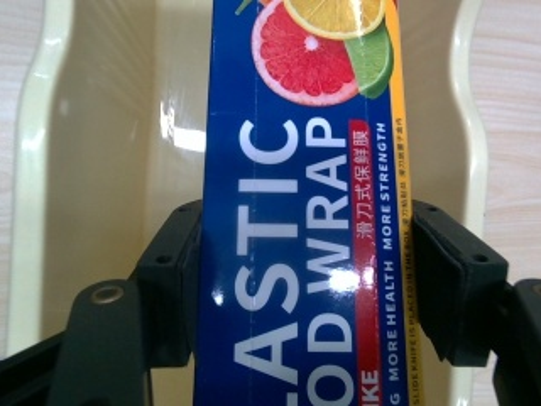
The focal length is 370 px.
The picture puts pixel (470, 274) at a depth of 7.1 cm.
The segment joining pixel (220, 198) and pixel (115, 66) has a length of 13.2 cm.
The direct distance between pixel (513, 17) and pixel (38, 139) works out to 37.4 cm.
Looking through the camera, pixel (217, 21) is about 10.0 cm away.
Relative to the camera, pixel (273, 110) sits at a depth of 9.5 cm.
